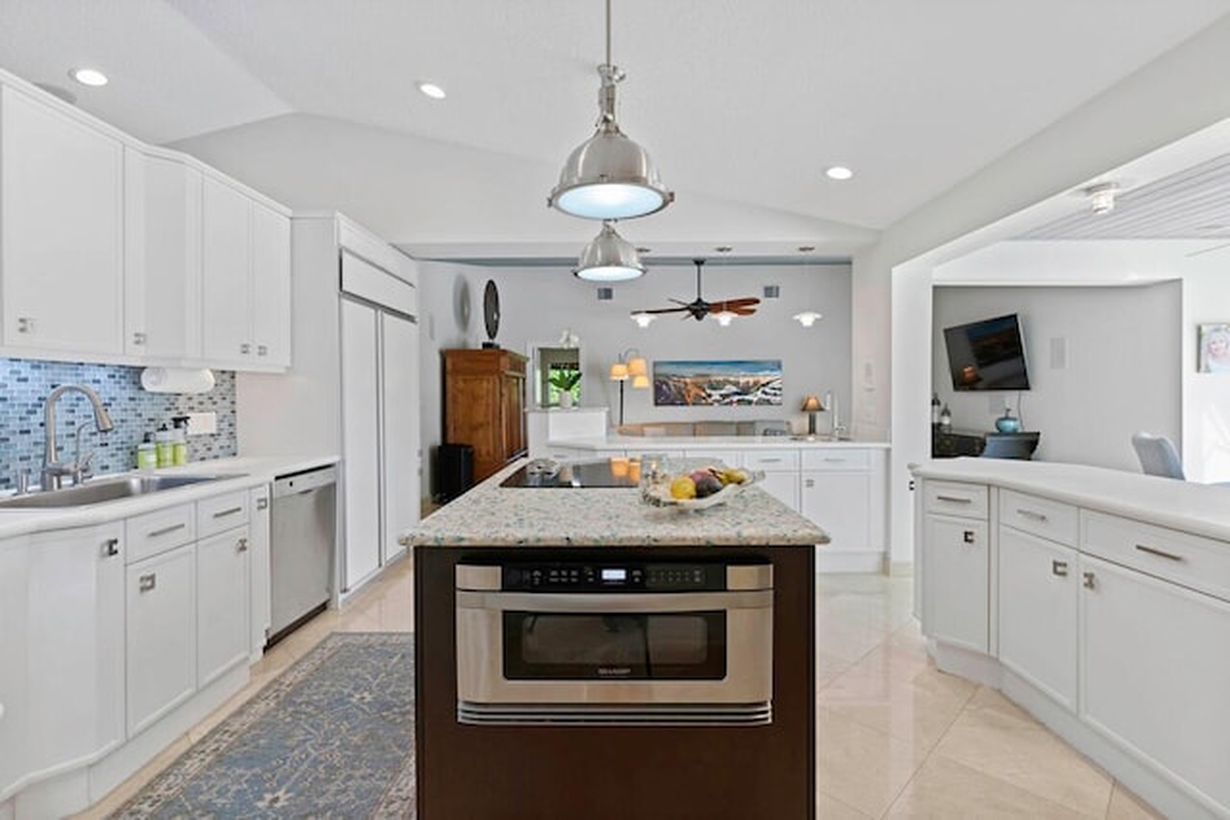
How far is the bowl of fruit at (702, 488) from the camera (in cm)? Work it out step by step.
Opposite edges: (642, 499), (763, 476)
True size: about 33.2 cm
Size in pixels = sqrt((763 - 642)^2 + (499 - 476)^2) = 123 px
Focal length: about 670 px
Distance from the camera = focal length * true size / size in pixels = 670 * 33.2 / 123 = 180.8 cm
